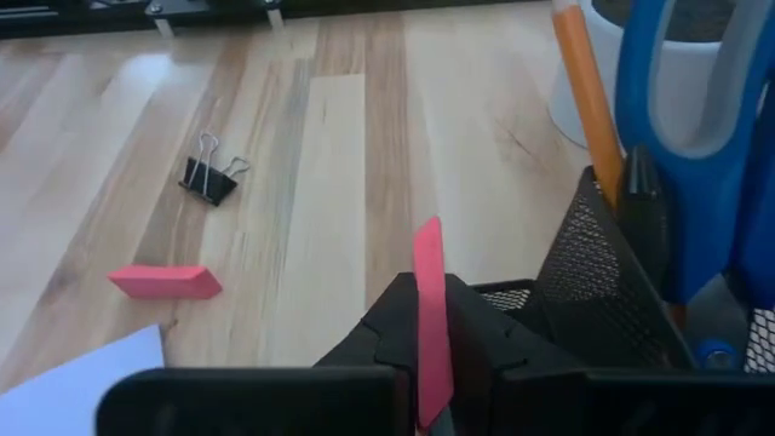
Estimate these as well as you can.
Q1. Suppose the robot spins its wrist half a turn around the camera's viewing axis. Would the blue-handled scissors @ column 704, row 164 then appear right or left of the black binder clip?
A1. Left

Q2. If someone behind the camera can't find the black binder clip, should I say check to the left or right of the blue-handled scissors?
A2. Left

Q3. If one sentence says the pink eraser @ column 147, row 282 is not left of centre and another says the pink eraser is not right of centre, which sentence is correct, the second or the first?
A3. The second

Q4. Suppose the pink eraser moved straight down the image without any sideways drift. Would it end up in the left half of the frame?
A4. Yes

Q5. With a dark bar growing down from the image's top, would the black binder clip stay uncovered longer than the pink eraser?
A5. No

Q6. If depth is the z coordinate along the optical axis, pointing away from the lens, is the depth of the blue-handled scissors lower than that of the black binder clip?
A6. Yes

